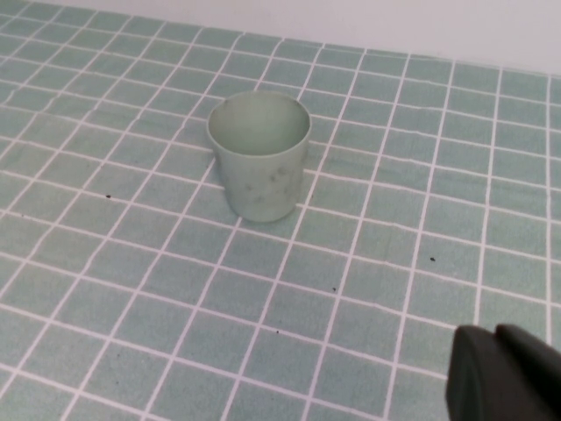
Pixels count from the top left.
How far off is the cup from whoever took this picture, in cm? 37
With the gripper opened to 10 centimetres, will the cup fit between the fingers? Yes
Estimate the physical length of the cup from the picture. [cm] 10
